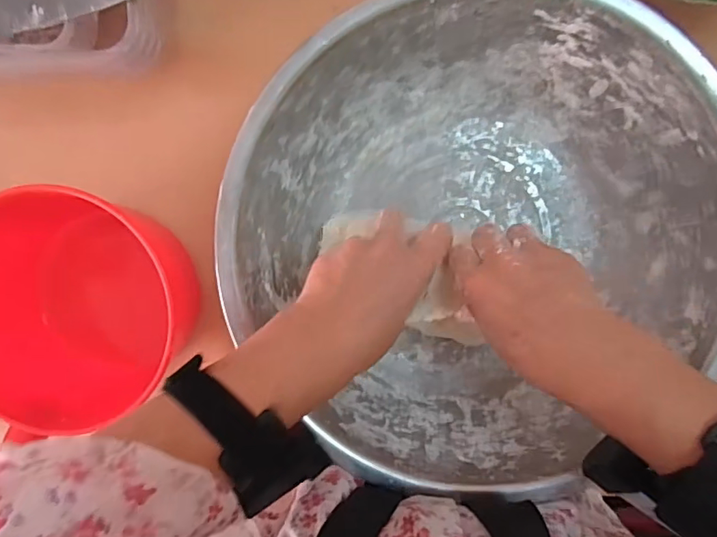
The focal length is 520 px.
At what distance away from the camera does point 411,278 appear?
316mm

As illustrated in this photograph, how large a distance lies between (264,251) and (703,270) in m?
0.310

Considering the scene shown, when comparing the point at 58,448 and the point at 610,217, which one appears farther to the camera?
the point at 610,217

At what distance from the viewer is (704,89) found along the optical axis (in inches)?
12.51

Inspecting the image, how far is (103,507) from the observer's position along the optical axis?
0.206 m

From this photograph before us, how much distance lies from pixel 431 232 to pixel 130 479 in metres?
0.219

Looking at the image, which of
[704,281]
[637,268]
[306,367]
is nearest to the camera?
[306,367]

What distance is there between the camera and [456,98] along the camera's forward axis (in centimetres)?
41.6

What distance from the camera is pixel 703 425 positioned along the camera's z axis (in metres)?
0.238

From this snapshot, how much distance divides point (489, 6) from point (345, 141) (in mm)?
147

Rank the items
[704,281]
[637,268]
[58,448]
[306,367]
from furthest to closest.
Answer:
[637,268] → [704,281] → [306,367] → [58,448]

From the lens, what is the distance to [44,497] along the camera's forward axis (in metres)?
0.205

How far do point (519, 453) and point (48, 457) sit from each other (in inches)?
12.09

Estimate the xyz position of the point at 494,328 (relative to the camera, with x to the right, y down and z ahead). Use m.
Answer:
(0.078, 0.034, 0.296)

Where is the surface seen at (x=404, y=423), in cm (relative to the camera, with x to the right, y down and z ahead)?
(3.6, 12.2, 41.0)

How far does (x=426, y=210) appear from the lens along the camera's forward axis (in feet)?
1.409

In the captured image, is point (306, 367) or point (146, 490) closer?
point (146, 490)

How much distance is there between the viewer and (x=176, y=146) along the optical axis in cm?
51.3

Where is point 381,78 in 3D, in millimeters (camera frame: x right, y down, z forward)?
(17, -145, 396)

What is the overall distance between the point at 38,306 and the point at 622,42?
491 millimetres

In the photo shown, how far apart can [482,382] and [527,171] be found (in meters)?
0.181

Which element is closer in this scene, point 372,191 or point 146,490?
point 146,490

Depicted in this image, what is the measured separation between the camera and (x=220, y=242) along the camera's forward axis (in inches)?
13.70
